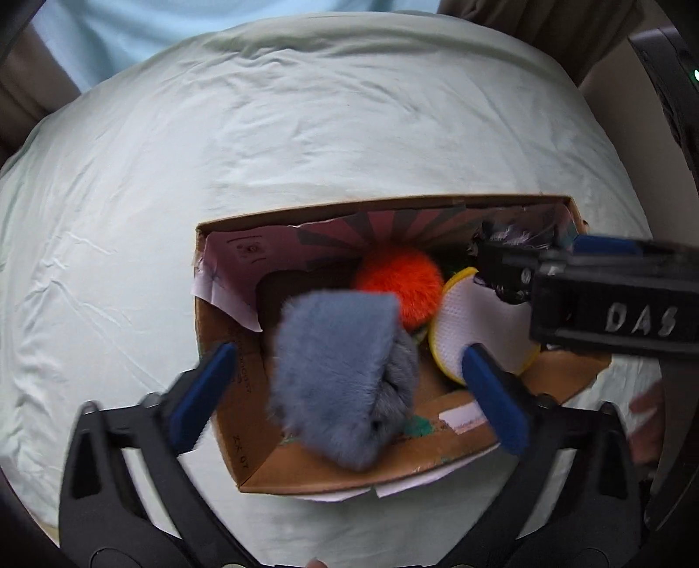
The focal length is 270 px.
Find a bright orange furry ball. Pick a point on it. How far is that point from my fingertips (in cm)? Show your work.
Where the fingertips would meet: at (346, 340), depth ≈ 13.1 cm
Bright orange furry ball: at (400, 284), depth ≈ 18.7 cm
Forward = object depth - fingertip depth = 18.7 - 13.1 = 5.6 cm
Right of the fingertips ≈ 3.8 cm
Down from the fingertips ≈ -2.5 cm
Total distance = √(forward² + right² + down²) = √(5.6² + 3.8² + (-2.5)²) = 7.2 cm
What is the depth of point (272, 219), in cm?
15.8
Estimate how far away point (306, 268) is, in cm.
22.4
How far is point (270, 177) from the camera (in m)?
0.261
